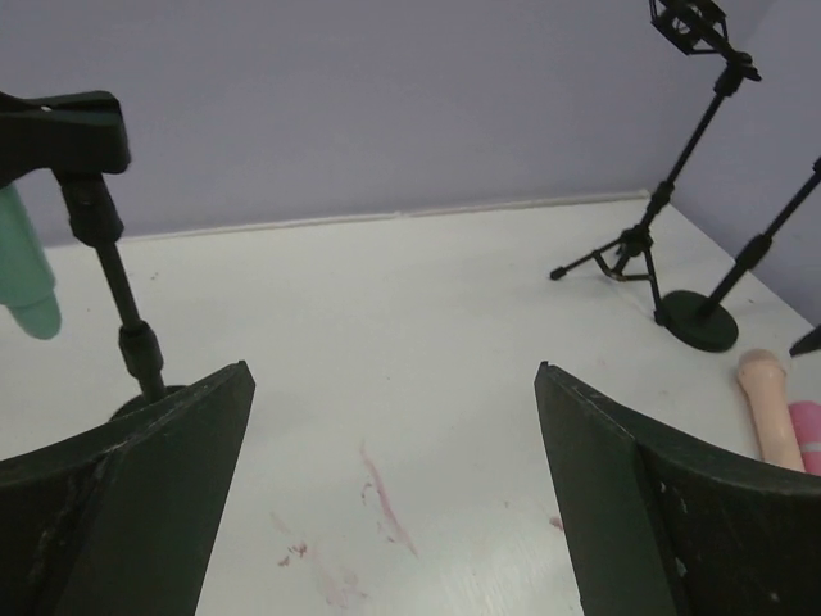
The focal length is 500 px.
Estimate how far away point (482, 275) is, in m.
0.688
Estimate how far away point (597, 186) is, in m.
0.911
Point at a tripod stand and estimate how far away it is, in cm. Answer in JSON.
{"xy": [634, 243], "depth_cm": 65.8}
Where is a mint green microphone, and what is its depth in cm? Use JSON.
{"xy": [27, 276], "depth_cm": 26.8}
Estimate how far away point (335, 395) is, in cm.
51.0
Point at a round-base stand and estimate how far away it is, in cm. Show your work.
Pixel: (713, 334)
Edge pixels: (662, 300), (734, 343)
Size in the image = sqrt((734 - 662)**2 + (343 - 300)**2) = 84 px
Actual size ~ 10.7 cm
Depth = focal length * actual size / size in the image = 500 * 10.7 / 84 = 63.7 cm
